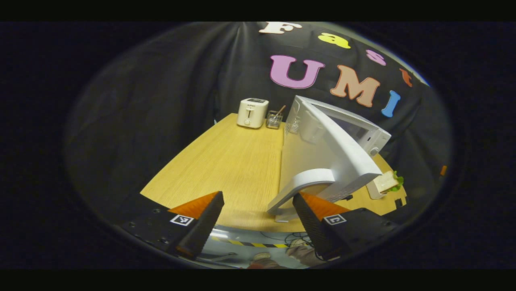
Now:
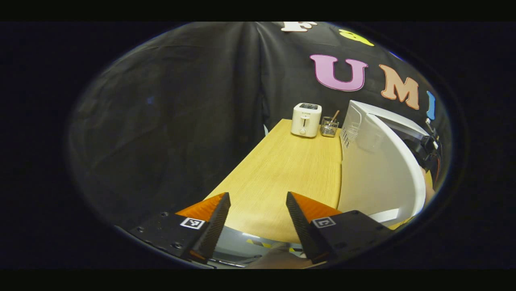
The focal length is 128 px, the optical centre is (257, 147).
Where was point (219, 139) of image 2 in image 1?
[168, 128]
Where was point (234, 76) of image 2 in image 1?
[191, 68]
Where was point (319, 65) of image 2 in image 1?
[276, 64]
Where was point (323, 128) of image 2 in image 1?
[268, 121]
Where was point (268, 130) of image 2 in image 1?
[216, 122]
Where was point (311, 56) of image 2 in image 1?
[271, 56]
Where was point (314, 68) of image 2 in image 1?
[270, 67]
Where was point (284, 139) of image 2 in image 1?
[230, 129]
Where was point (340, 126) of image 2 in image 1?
[284, 119]
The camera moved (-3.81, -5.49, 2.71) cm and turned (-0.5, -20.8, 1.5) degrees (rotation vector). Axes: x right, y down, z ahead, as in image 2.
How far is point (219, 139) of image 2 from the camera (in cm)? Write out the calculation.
Same point in image 1: (168, 128)
Lens distortion: too large to triangulate
Depth by eye ≈ 56.0 cm
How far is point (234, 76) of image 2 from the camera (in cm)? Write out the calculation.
Same point in image 1: (191, 68)
Lens distortion: too large to triangulate
Depth by eye ≈ 49.0 cm
